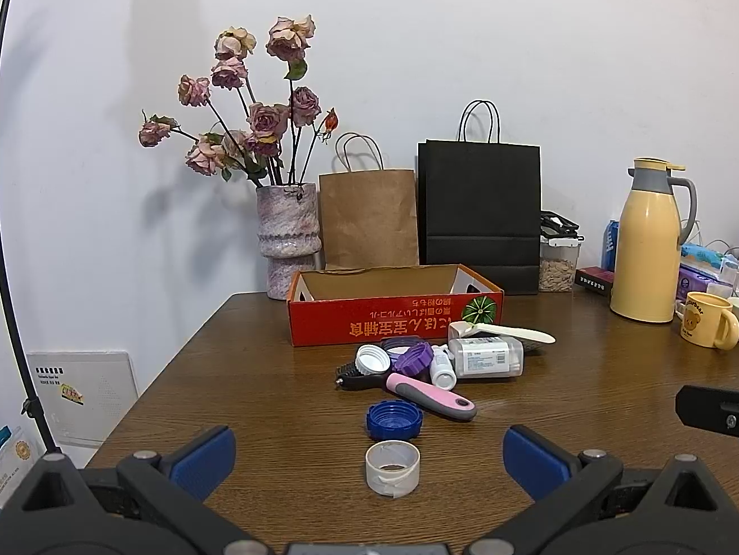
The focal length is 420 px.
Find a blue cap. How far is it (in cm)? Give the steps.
Location: (394, 420)
Opposite edges: (365, 420), (422, 420)
Apparent span = 422 - 365 = 57 px
Real span ~ 5.4 cm
Depth = focal length * real span / apparent span = 420 * 5.4 / 57 = 39.8 cm
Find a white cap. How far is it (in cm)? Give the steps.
Location: (373, 358)
Opposite edges: (354, 360), (390, 360)
Apparent span = 390 - 354 = 36 px
Real span ~ 4.3 cm
Depth = focal length * real span / apparent span = 420 * 4.3 / 36 = 50.2 cm
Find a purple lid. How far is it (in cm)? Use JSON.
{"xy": [413, 359], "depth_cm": 49.0}
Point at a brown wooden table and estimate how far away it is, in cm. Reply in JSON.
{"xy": [272, 378], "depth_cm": 52.1}
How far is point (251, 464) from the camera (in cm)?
35.4
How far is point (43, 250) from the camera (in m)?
0.902
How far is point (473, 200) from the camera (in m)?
0.816
